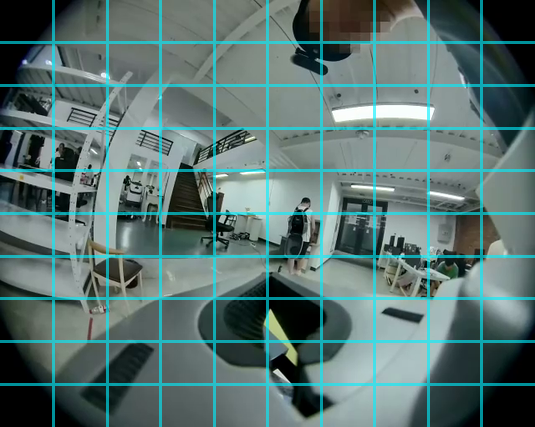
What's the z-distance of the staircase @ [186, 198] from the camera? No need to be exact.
approx. 3.4 m
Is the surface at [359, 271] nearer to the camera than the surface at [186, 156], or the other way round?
the surface at [359, 271]
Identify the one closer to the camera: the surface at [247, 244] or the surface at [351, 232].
the surface at [247, 244]
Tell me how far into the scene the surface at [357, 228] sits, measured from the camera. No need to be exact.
approx. 4.3 m
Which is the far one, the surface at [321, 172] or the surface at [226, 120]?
the surface at [226, 120]
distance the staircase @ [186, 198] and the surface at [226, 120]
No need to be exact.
approx. 3.7 m
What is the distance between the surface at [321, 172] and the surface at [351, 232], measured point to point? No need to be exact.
approx. 2.9 m
